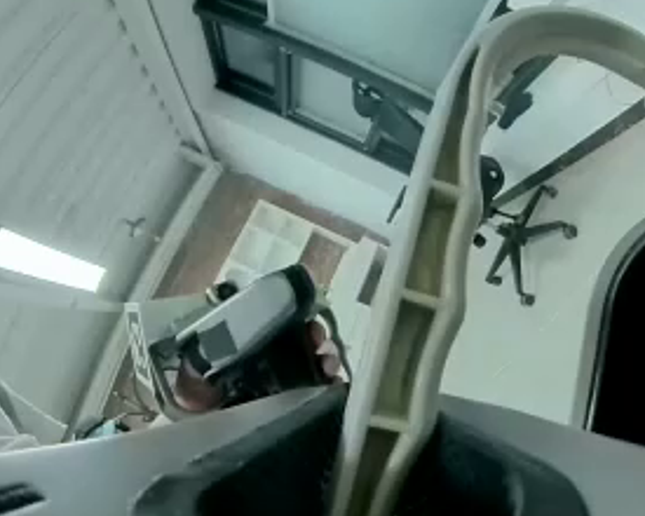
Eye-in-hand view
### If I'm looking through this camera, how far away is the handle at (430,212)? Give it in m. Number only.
0.09

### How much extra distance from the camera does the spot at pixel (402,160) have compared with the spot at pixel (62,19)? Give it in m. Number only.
1.35

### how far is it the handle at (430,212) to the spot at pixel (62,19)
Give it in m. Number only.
2.44

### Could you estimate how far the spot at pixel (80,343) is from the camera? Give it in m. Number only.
3.05

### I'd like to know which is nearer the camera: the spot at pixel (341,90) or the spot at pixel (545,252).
spot at pixel (545,252)

